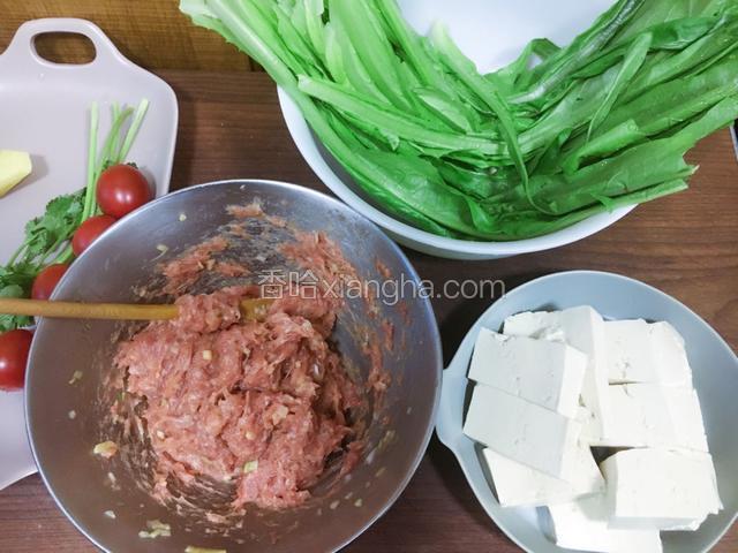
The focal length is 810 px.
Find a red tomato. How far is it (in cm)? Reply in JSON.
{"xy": [122, 190], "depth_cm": 45.8}
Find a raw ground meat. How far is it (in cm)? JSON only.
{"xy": [245, 395], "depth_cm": 42.5}
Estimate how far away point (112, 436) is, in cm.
40.4
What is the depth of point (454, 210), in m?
0.42
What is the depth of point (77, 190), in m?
0.50
